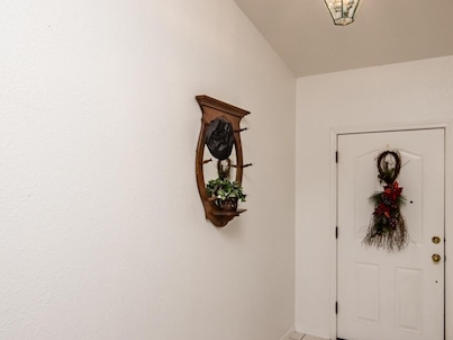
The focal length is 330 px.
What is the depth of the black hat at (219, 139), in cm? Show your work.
Edge pixels: (219, 117), (219, 160)
Actual size ≈ 26.0 cm
Apparent size = 160 - 117 = 43 px
Depth = focal length * actual size / apparent size = 330 * 26.0 / 43 = 199.5 cm
